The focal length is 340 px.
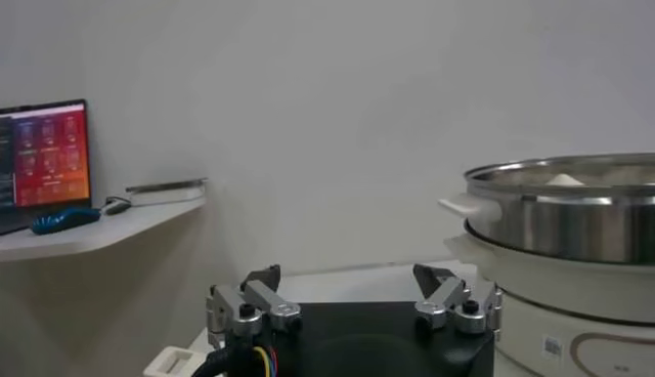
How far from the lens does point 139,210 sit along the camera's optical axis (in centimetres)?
62.9

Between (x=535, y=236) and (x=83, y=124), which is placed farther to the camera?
(x=83, y=124)

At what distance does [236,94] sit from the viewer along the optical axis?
28.13 inches

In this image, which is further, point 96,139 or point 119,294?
point 119,294

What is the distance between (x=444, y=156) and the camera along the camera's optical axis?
72.1 cm

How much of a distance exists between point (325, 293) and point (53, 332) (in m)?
0.705

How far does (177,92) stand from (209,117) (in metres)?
0.085

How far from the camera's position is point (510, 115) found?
70.2cm

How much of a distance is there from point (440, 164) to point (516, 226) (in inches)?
15.61

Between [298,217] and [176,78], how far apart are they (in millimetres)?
396

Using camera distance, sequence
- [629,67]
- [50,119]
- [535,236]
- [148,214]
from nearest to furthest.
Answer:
[535,236] → [148,214] → [629,67] → [50,119]

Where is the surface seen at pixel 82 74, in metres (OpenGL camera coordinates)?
(-0.536, 0.253, -0.718)

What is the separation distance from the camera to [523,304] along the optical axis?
1.162 ft

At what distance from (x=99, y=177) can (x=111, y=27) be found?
32.4 centimetres

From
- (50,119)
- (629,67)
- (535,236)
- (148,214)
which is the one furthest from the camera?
(50,119)

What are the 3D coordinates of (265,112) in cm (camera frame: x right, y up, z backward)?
(-13.9, 16.9, -71.9)

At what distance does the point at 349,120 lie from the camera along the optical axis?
28.18 inches

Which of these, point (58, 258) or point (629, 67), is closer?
point (629, 67)

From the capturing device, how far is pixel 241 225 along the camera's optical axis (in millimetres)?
761

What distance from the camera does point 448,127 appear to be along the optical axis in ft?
2.333

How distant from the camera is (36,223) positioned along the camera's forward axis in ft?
1.597

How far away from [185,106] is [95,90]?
0.201 meters

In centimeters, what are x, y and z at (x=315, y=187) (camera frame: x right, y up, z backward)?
(-3.3, 0.8, -74.1)
